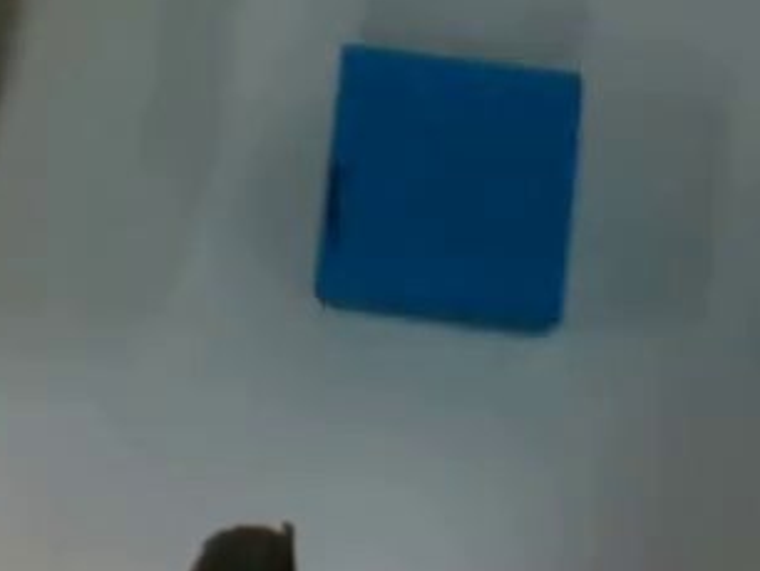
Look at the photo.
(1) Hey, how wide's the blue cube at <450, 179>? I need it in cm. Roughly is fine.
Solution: approximately 5 centimetres
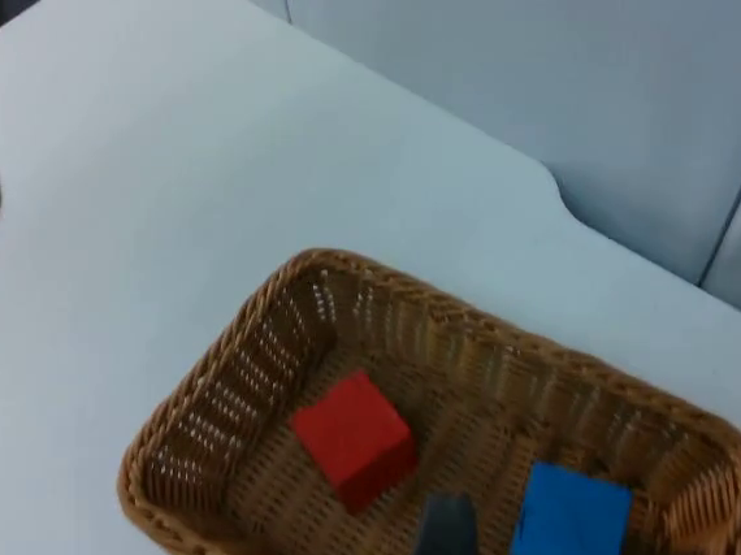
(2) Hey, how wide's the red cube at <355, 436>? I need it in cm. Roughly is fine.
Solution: approximately 5 centimetres
